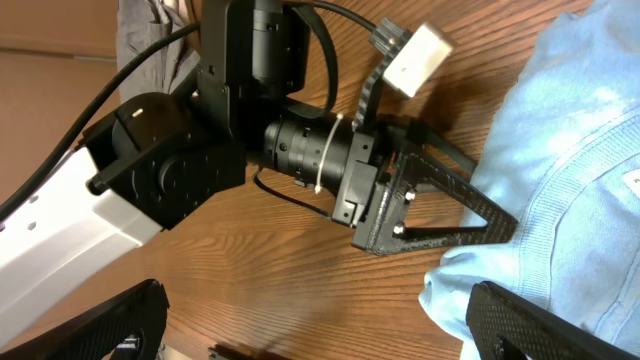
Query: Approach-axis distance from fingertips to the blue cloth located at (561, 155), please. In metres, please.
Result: 0.106 metres
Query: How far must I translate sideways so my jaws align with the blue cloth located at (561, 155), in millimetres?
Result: right by 142 millimetres
